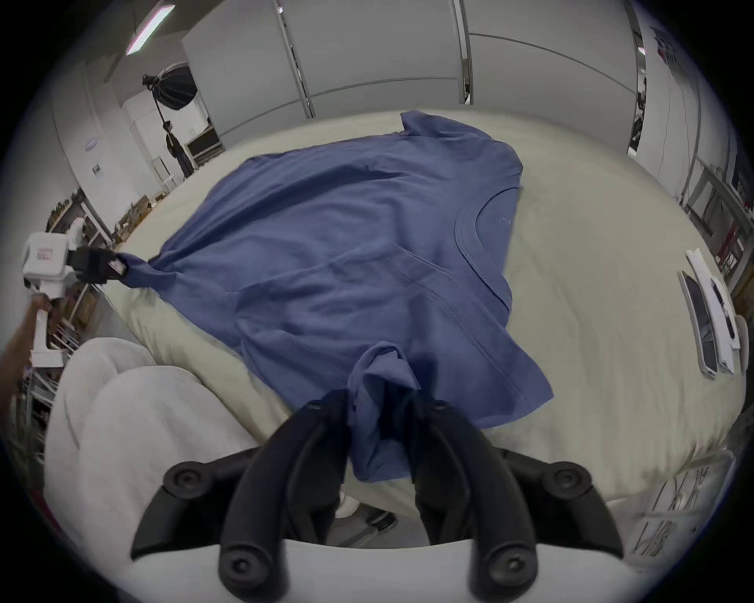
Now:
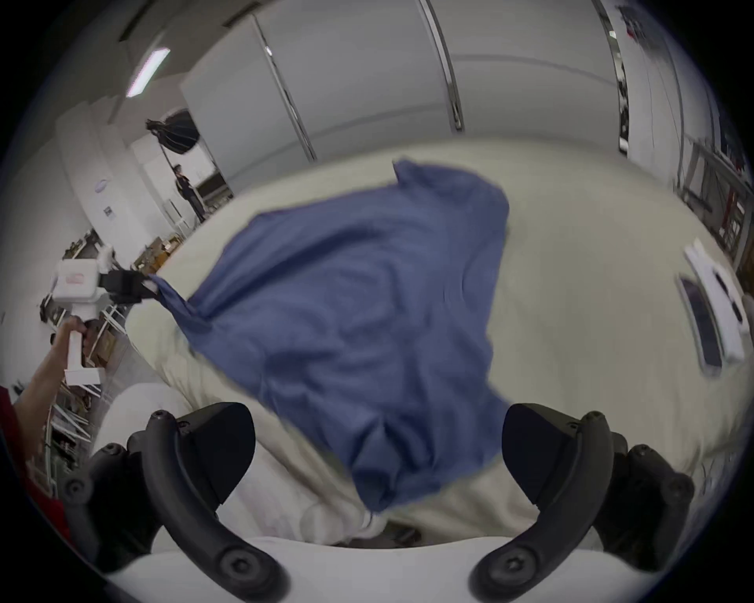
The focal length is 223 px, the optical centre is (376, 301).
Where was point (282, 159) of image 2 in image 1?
[281, 117]
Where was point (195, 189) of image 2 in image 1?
[186, 147]
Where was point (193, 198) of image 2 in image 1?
[183, 156]
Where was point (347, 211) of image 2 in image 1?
[344, 153]
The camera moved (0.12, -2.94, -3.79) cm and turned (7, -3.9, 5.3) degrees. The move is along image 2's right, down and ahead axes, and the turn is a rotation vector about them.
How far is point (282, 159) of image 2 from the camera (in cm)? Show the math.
Same point in image 1: (281, 117)
Lens distortion: too large to triangulate
Depth by eye ≈ 138.9 cm
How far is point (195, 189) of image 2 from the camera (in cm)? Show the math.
Same point in image 1: (186, 147)
Lens distortion: too large to triangulate
Depth by eye ≈ 288.0 cm
